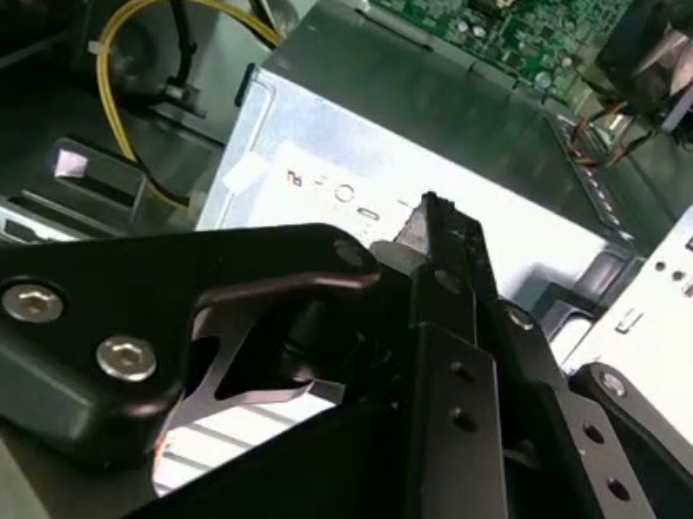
pixel x=370, y=293 depth estimate - 116 millimetres.
foreground pick, pixel x=200, y=130 vs pixel x=578, y=346 - Pixel x=578, y=346.
dist pixel x=122, y=220 to pixel x=578, y=346 - 167 millimetres.
